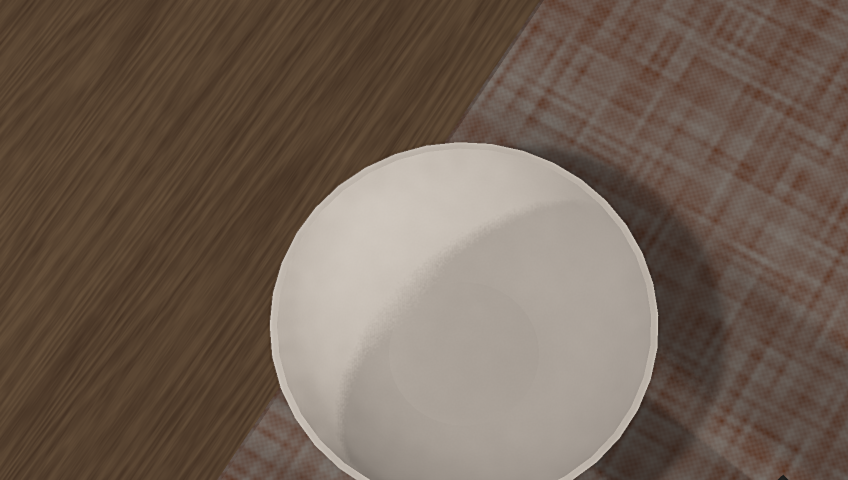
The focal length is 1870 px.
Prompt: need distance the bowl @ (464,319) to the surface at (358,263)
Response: Approximately 0.053 m.

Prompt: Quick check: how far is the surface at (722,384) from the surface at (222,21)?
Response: approx 0.949 m

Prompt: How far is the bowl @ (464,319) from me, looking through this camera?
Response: About 0.827 m.

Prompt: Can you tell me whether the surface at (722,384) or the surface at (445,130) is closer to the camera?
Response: The surface at (722,384) is nearer.

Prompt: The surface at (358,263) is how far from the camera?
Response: Roughly 0.823 m.

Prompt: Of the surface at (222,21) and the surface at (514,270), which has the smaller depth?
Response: The surface at (514,270) is closer.

